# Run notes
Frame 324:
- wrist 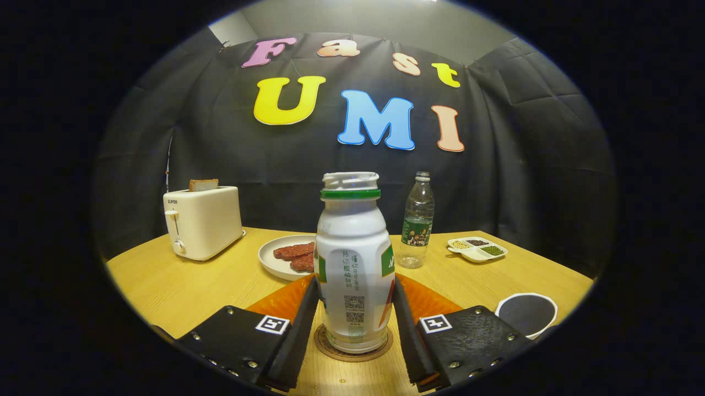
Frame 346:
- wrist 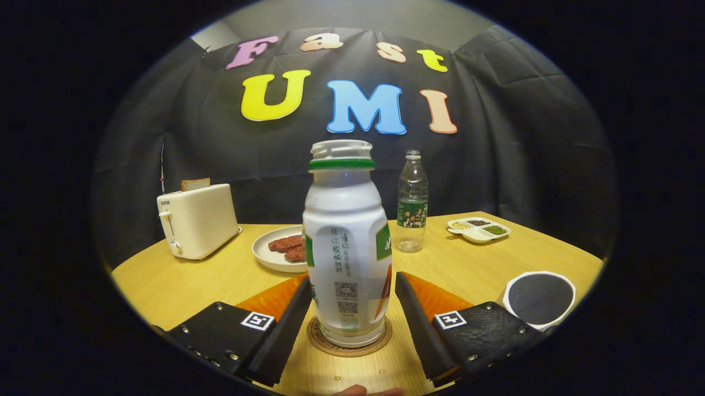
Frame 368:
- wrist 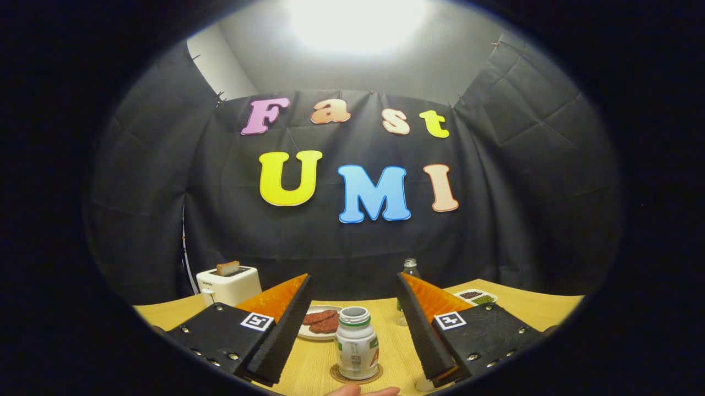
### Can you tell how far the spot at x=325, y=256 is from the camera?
28.7 inches

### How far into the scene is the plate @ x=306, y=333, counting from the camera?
12.1 inches

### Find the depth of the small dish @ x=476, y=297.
16.6 inches

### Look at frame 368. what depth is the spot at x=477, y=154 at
35.0 inches

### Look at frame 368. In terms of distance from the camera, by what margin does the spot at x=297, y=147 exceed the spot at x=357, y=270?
4.4 inches

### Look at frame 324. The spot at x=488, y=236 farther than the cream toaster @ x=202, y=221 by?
12.3 inches

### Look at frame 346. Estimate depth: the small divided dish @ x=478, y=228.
16.1 inches

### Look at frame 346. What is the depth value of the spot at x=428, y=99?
26.5 inches

